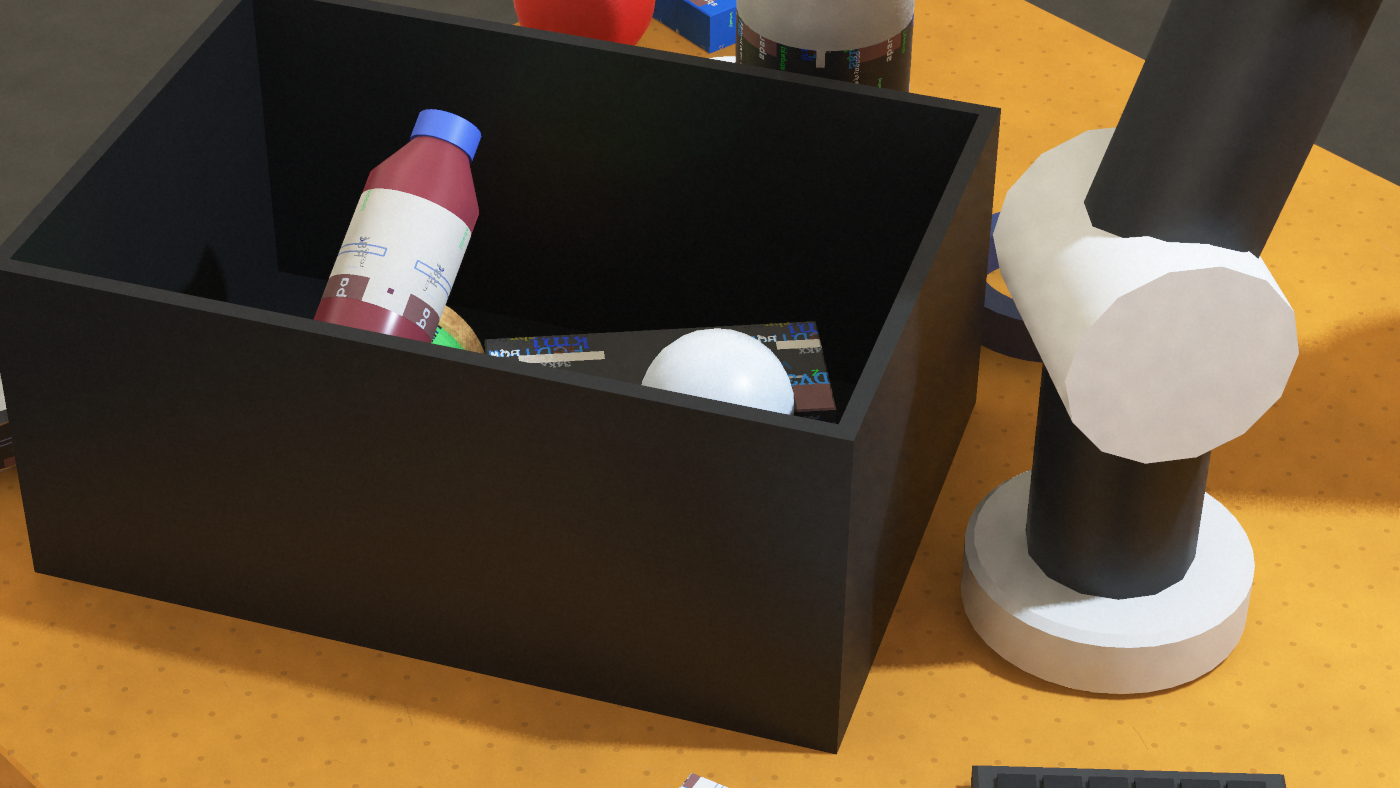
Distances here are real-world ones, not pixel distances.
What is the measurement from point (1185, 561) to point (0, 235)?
6.981 feet

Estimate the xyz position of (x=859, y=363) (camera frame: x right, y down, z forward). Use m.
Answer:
(0.079, -0.015, 1.417)

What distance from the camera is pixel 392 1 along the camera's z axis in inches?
139.62

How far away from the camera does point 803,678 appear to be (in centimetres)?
120.2

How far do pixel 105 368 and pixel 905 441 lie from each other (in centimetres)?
34.4

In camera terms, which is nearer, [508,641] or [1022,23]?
[508,641]

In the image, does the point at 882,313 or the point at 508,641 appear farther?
the point at 882,313

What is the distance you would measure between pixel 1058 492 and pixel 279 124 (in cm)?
45.7

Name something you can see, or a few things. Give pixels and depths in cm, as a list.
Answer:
- bottle [408, 234]: 126.2 cm

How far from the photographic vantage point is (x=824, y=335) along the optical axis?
141.3 centimetres

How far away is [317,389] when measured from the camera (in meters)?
1.190

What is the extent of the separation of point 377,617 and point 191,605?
0.093m

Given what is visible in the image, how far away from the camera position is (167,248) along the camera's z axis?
1.362 metres

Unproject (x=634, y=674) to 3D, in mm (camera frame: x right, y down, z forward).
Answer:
(-28, 120, 1231)

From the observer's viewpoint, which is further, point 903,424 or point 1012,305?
point 1012,305

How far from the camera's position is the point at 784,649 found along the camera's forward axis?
1195 millimetres

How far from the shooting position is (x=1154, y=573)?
4.084 ft

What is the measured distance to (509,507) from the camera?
1.196 meters
